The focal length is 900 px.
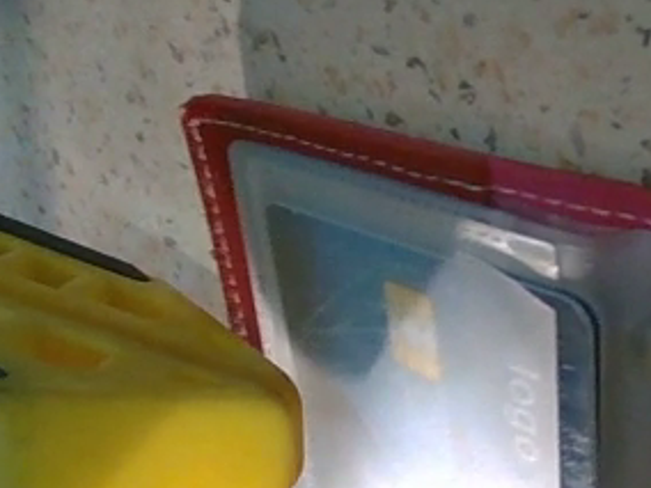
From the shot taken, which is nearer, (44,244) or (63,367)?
(63,367)

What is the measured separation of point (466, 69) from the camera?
0.10m

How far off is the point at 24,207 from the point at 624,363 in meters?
0.19

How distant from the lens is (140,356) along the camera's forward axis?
0.11 m

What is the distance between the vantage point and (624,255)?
8.1cm

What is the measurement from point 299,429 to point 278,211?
0.03 m

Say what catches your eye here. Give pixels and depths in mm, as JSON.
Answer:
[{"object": "grey card", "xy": [493, 390], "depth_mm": 99}]

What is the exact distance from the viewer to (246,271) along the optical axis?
14.1cm

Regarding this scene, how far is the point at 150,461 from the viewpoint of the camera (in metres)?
0.10

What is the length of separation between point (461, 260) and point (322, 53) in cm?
3.5

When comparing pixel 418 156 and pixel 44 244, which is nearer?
pixel 418 156

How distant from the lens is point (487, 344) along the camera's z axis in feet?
0.32

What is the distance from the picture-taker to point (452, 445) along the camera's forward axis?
11.0cm

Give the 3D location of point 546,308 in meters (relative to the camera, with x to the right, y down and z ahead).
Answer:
(0.022, 0.006, 0.088)

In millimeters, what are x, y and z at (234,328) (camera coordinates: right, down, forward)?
(-14, 14, 149)

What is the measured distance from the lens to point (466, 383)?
103 mm

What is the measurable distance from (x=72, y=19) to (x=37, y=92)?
3.3 cm

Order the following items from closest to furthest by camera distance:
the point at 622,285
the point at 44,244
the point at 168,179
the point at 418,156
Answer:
the point at 622,285, the point at 418,156, the point at 44,244, the point at 168,179
